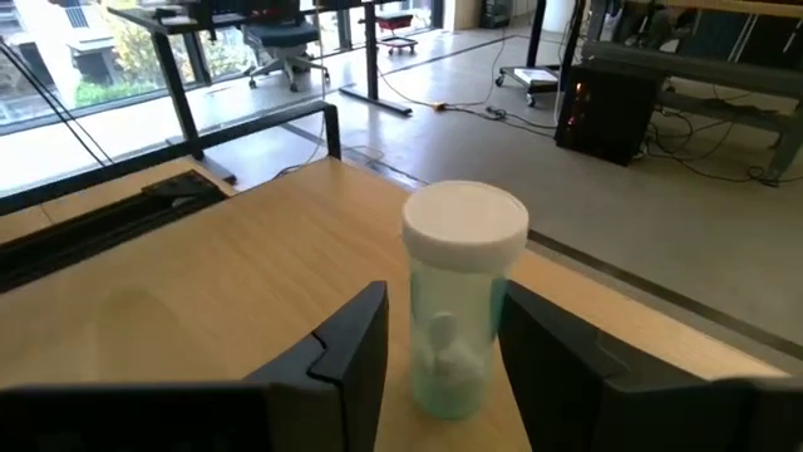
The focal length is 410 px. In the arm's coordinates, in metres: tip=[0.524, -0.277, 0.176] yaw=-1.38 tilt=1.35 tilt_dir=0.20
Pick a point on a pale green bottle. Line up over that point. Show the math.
Pale green bottle: pixel (462, 295)
Going straight down, the gripper lands at: (449, 295)
Gap right in the picture ≈ 0.001 m
Gap up in the picture ≈ -0.018 m
Picture right, in the arm's axes = (cos(yaw), sin(yaw)) = (cos(-1.38), sin(-1.38)) = (0.190, -0.982)
Picture up, in the arm's axes = (-sin(yaw), cos(yaw)) = (0.982, 0.190)
Move = gap right * picture right + gap up * picture up = 0.001 * (0.190, -0.982) + (-0.018) * (0.982, 0.190) = (-0.017, -0.004) m
New position = tip + move = (0.524, -0.277) + (-0.017, -0.004) = (0.507, -0.281) m
Distance to move = sqrt((-0.017)^2 + (-0.004)^2) = 0.017 m
Lined up to begin with (within 0.02 m)? 0.017 < 0.02, so yes
